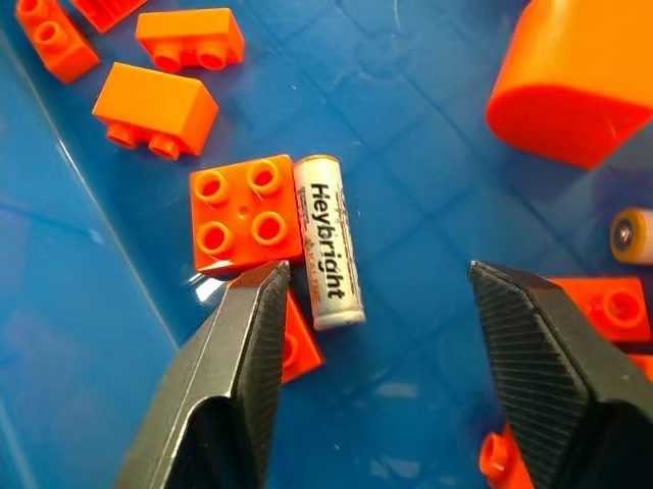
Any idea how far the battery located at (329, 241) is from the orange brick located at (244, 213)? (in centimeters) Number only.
2.7
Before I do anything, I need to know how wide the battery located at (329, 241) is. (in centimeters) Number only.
1.4
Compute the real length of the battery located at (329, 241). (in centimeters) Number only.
5.5
